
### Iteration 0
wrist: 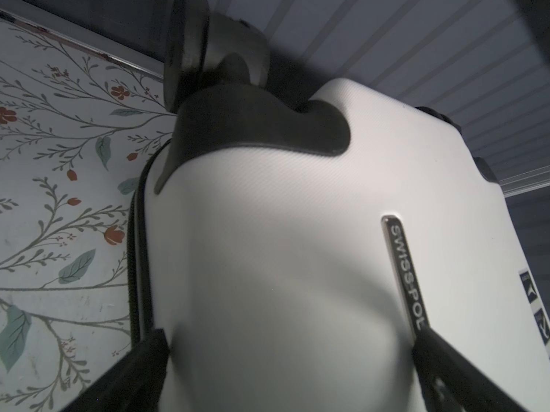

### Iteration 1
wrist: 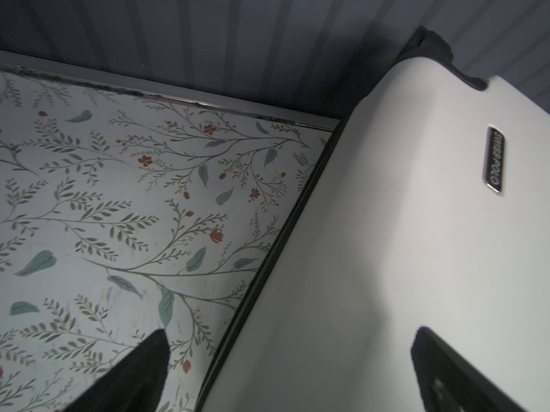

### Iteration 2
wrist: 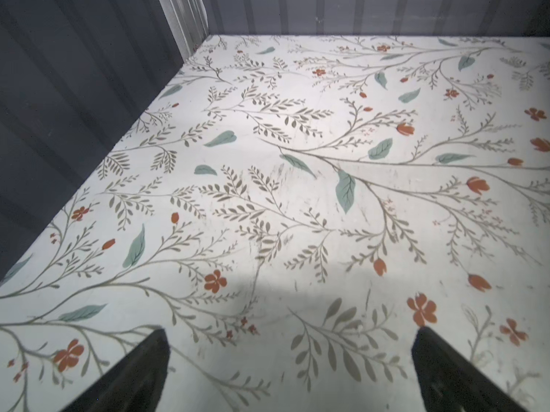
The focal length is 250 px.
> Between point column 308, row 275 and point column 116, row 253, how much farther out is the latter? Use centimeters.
3 centimeters
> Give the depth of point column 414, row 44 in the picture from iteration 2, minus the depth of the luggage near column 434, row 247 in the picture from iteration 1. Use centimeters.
17 centimeters
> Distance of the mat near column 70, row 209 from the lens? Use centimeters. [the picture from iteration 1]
29 centimeters
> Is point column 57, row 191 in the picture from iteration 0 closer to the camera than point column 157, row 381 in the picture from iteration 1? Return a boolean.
false
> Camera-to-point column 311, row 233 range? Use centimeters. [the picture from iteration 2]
18 centimeters
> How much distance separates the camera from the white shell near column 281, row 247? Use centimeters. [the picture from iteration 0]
9 centimeters
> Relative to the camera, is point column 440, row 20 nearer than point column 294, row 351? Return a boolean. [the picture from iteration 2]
false
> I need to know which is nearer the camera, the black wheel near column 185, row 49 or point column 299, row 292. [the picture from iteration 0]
point column 299, row 292
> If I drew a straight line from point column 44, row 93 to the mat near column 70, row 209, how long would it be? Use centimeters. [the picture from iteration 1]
15 centimeters
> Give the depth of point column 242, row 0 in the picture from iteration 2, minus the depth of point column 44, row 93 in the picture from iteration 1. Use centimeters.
6 centimeters
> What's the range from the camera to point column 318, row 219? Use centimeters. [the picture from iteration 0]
9 centimeters
